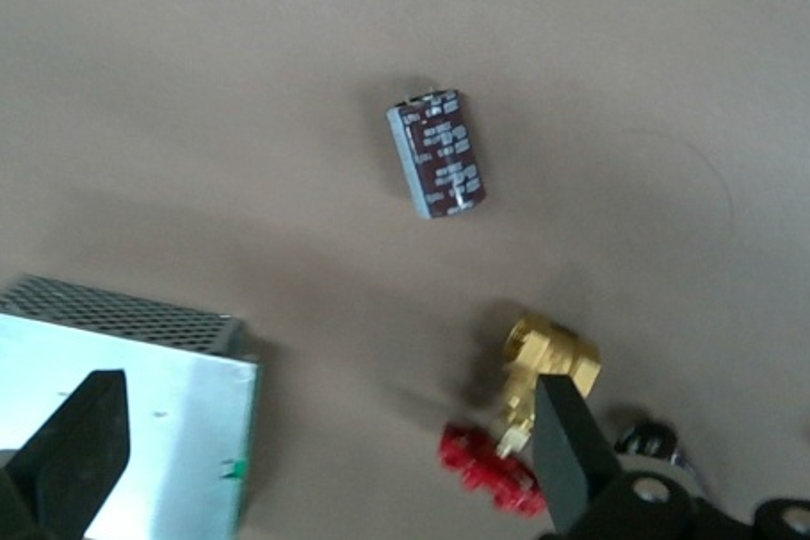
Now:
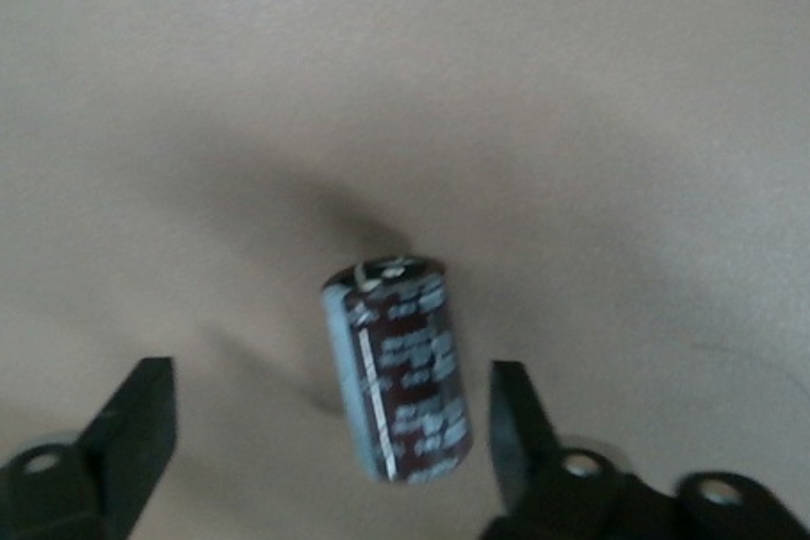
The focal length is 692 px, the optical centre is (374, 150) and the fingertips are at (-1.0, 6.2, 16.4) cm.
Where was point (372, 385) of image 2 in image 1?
[420, 158]
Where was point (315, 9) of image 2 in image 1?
out of view
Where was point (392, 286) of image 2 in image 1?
[427, 100]
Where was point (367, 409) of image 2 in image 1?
[419, 174]
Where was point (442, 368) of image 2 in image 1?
[461, 145]
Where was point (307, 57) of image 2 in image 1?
out of view
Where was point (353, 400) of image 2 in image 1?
[411, 172]
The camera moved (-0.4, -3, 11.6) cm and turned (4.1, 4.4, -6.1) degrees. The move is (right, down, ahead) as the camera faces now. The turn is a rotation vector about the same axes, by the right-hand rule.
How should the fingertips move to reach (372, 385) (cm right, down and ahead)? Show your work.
Same point in image 1: (420, 158)
Lens distortion: small
Without the rotation = (420, 158) rotated by (-4.1, -4.4, 6.1) degrees = (363, 210)
Shift in y = 210 - 385 = -175 px
Pixels from centre = 210 - 150 = 60 px
Depth = (focal length * move down - pixels from centre * move ahead) / shift = (692 * (-3) - 60 * 11.6) / (-175) = (-2076 - 696) / (-175) = -2772 / (-175) = 15.8 cm
Right of the camera = (x - centre x) * depth / focal length = (372 - 374) * 15.8 / 692 = 0.0 cm
Down from the camera = (y - centre y) * depth / focal length = (385 - 150) * 15.8 / 692 = 5.4 cm
From the fingertips = (right, down, depth) - fingertips = (0.0, 5.4, 15.8) - (-1.0, 6.2, 16.4) = (1.0, -0.8, -0.6) cm
Between the fingers? yes
